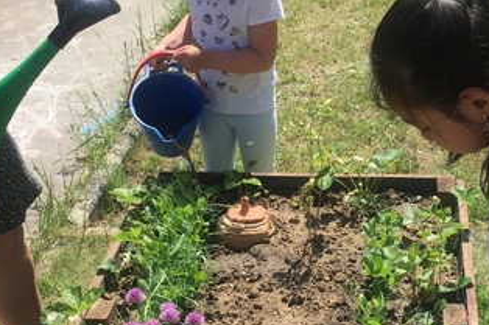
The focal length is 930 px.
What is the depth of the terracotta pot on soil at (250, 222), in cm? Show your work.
Opposite edges: (224, 244), (266, 209)
Physical size ≈ 17.8 cm
Apparent size = √((266 − 224)² + (244 − 209)²) = 55 px
Distance = focal length × physical size / apparent size = 930 × 17.8 / 55 = 301.0 cm
